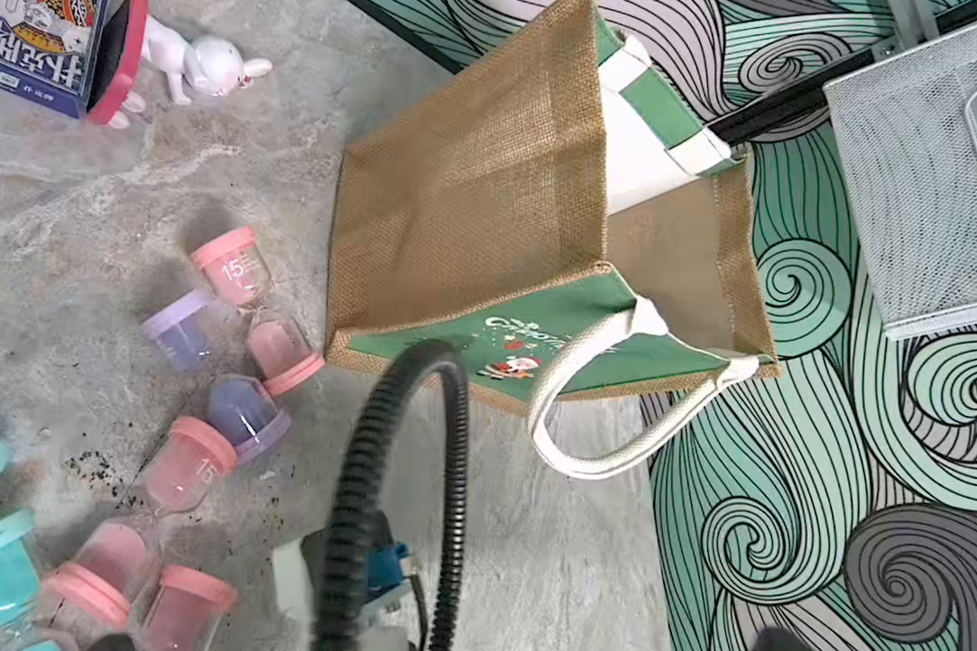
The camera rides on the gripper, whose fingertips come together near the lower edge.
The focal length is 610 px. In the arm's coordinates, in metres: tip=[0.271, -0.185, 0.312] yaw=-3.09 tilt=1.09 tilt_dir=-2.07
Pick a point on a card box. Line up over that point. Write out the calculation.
Card box: at (35, 22)
Where the gripper would land: (14, 601)
Offset right in the image ≈ -0.055 m, after correcting for the viewing angle (in raw pixels, the point is right of the landing spot)
Offset up in the image ≈ 0.288 m
Image right, in the arm's axes = (cos(yaw), sin(yaw)) = (cos(-3.09), sin(-3.09)) = (-0.999, -0.052)
Image up, in the arm's axes = (-sin(yaw), cos(yaw)) = (0.052, -0.999)
Move = offset right * image right + offset up * image up = -0.055 * (-0.999, -0.052) + 0.288 * (0.052, -0.999) = (0.070, -0.285) m
Goal = tip + move = (0.271, -0.185) + (0.070, -0.285) = (0.341, -0.470) m
Length of the move = sqrt(0.070^2 + (-0.285)^2) = 0.293 m
Lined up before the move (within 0.02 m)? 0.293 >= 0.02, so no
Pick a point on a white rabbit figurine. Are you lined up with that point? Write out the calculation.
White rabbit figurine: at (198, 64)
Where the gripper would land: (14, 601)
Offset right in the image ≈ 0.032 m
Offset up in the image ≈ 0.305 m
Image right, in the arm's axes = (cos(yaw), sin(yaw)) = (cos(-3.09), sin(-3.09)) = (-0.999, -0.052)
Image up, in the arm's axes = (-sin(yaw), cos(yaw)) = (0.052, -0.999)
Move = offset right * image right + offset up * image up = 0.032 * (-0.999, -0.052) + 0.305 * (0.052, -0.999) = (-0.016, -0.306) m
Goal = tip + move = (0.271, -0.185) + (-0.016, -0.306) = (0.255, -0.491) m
Length of the move = sqrt((-0.016)^2 + (-0.306)^2) = 0.306 m
Lined up (within 0.02 m)? 0.306 >= 0.02, so no
